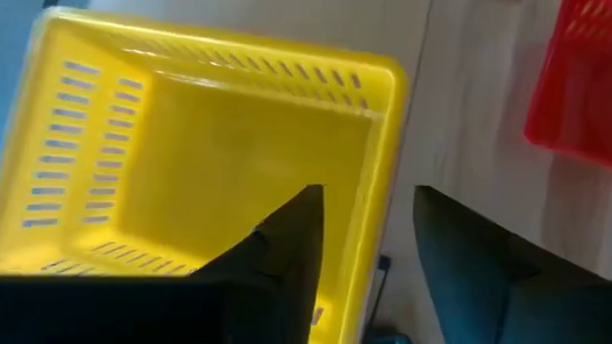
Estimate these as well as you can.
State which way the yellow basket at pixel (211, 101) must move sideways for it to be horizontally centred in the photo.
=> Right.
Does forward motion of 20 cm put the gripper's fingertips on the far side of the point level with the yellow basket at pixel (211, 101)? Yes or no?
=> Yes.
